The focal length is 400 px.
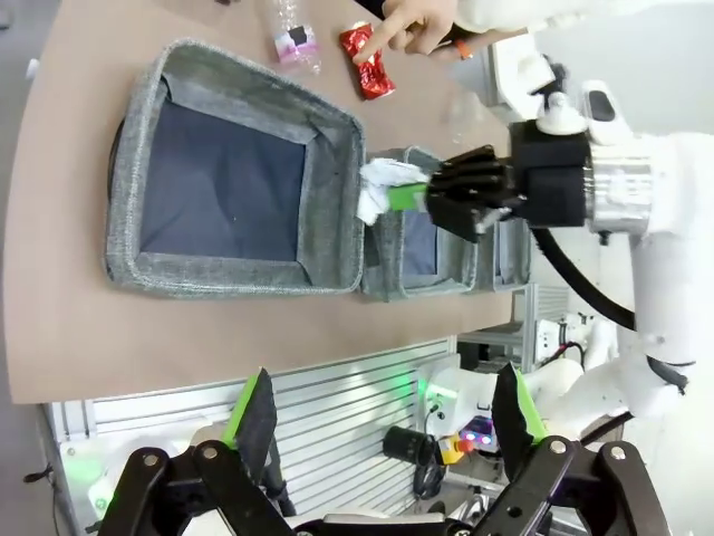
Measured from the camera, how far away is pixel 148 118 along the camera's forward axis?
0.917 ft

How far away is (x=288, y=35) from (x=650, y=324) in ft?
1.675

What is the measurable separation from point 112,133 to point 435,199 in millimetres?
313

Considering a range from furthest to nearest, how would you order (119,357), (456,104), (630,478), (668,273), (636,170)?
(456,104) → (119,357) → (668,273) → (636,170) → (630,478)

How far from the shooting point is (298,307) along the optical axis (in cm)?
52.1

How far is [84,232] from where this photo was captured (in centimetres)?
30.9

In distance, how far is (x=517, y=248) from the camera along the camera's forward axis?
1.068 metres

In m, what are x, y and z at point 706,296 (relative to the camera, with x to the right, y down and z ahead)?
(0.294, 0.019, 0.253)

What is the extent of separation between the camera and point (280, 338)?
1.632 feet

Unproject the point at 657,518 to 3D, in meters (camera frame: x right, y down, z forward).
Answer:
(0.066, 0.055, 0.060)

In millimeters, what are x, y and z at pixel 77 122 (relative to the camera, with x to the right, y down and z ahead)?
(-266, -143, 293)

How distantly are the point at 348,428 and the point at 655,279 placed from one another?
26.85 inches

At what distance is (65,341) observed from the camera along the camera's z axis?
0.294 meters

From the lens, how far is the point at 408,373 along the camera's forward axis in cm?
99.4

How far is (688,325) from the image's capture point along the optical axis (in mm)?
268

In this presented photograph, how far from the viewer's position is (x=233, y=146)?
430 millimetres

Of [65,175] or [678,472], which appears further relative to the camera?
[678,472]

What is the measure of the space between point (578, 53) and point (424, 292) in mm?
2463

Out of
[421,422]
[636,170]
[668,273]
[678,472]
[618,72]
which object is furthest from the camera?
[678,472]

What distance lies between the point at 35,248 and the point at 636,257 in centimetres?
53.0

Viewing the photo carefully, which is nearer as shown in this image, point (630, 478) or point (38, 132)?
point (630, 478)

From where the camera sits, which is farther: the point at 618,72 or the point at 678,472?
the point at 678,472

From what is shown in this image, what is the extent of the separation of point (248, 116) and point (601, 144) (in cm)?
37.3
